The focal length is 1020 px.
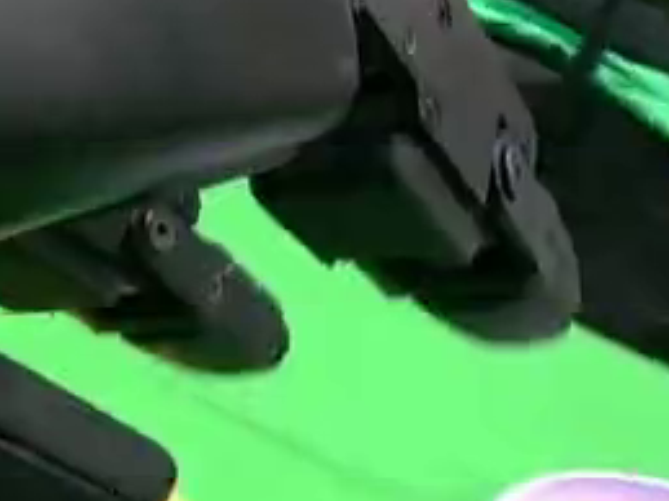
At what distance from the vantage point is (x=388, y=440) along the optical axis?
404 millimetres

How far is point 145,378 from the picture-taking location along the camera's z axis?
0.382m

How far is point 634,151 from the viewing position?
0.936 metres

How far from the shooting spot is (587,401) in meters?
0.515

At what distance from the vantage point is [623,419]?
0.511 meters

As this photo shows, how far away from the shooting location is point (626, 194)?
3.084 ft
